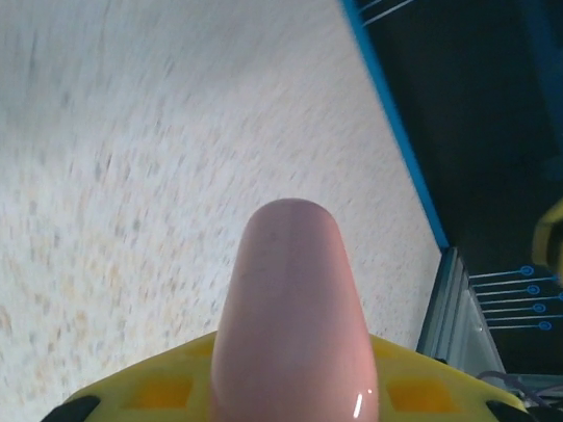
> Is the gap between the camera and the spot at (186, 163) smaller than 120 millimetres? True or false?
false
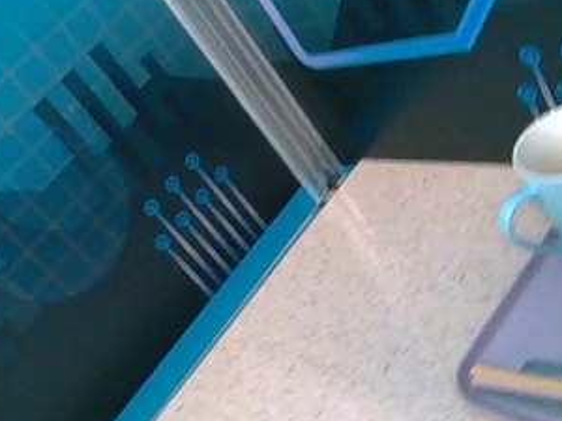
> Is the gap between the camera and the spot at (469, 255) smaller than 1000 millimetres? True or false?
true
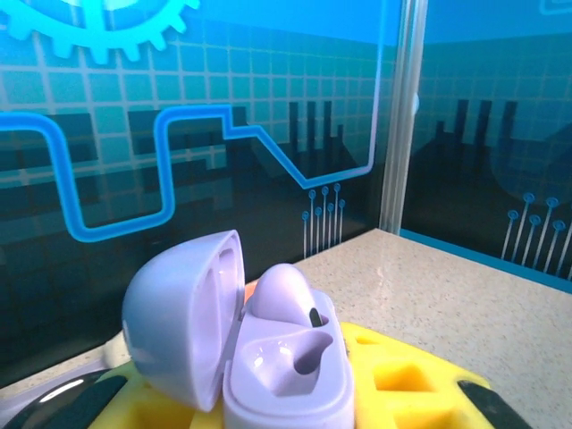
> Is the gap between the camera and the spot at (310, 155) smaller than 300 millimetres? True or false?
false
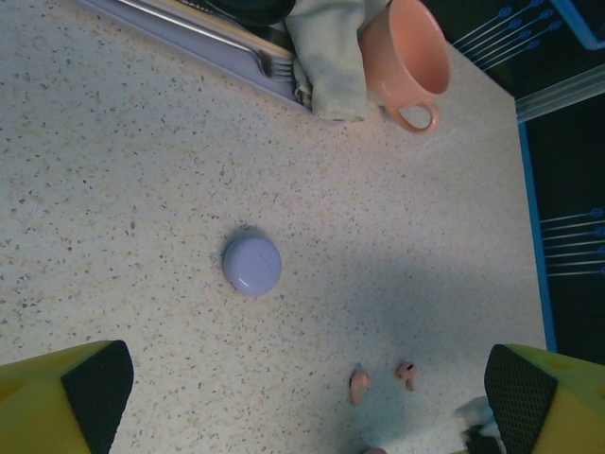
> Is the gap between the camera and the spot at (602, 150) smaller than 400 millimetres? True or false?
false
